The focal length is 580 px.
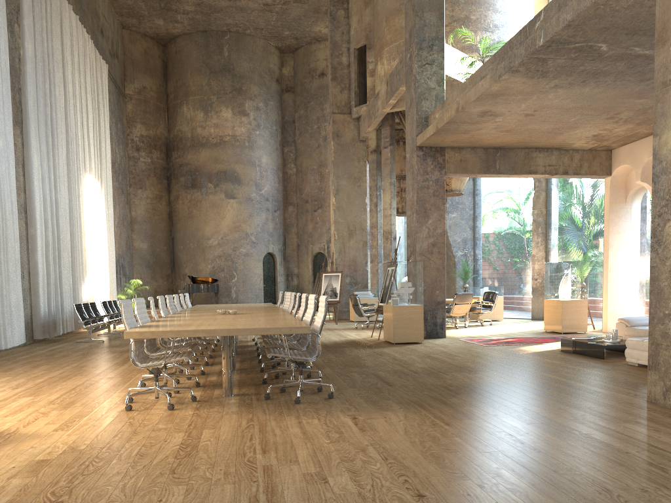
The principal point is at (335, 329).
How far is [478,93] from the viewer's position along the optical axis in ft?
27.7

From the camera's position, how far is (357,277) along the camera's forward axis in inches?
729

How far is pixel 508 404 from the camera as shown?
5.29 meters

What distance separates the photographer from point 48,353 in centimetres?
1035

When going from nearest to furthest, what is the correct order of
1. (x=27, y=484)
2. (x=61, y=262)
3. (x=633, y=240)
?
(x=27, y=484), (x=61, y=262), (x=633, y=240)

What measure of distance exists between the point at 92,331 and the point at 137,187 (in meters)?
12.9

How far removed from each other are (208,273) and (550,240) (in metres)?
18.2

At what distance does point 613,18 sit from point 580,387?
12.7ft

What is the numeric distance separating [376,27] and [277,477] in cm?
1561

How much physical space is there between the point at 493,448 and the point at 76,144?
1520cm

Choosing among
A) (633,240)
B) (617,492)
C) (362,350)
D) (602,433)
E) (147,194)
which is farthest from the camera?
(633,240)

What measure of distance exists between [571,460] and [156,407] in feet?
12.0

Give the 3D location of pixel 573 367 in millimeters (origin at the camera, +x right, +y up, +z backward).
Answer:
(3088, -498, -7465)

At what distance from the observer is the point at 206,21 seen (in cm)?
2265

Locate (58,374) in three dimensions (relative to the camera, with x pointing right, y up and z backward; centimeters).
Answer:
(-369, -61, -767)

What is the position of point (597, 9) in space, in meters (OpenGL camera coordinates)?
(2.65, 3.23, -5.81)

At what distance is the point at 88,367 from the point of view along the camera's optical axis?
27.3 ft

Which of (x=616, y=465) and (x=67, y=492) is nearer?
(x=67, y=492)

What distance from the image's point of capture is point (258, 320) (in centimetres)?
615

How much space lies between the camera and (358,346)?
10487mm

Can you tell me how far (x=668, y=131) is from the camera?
16.2 feet

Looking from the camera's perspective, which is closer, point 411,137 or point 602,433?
point 602,433
